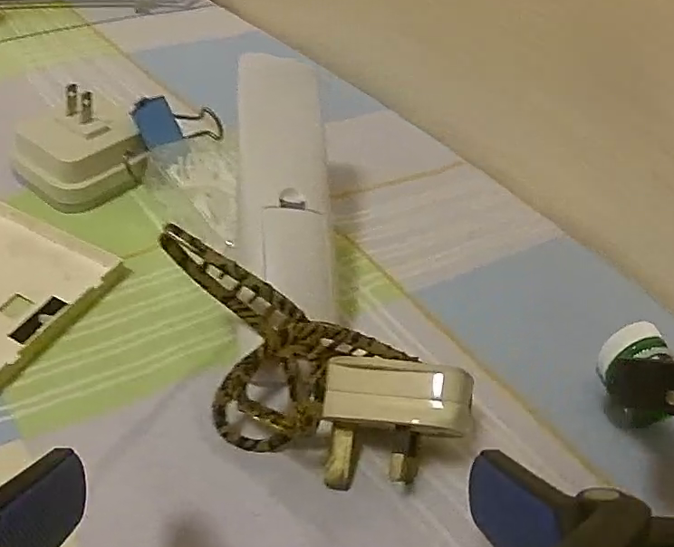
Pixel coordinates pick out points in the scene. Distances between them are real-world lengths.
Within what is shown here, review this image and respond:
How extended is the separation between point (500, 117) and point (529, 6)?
6.8 cm

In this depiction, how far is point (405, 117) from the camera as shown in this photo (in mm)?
434

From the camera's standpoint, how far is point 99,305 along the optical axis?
0.26 metres

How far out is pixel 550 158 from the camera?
358mm

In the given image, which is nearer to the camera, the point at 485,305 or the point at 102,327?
the point at 102,327

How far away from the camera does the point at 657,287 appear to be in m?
0.33

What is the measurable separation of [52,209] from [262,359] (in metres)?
0.16

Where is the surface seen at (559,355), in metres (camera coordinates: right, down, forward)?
(0.097, 0.035, 0.284)

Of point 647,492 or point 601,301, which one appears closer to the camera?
point 647,492

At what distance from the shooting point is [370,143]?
1.301 ft

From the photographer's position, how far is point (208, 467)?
215 millimetres

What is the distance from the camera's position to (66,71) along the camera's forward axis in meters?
0.42

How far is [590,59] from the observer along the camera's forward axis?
1.042 ft

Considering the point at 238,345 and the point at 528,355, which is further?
the point at 528,355

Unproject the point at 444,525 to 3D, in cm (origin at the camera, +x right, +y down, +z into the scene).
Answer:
(3.7, 8.3, 21.2)

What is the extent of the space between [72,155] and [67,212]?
28 mm

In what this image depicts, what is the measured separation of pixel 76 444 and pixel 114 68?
0.30 meters
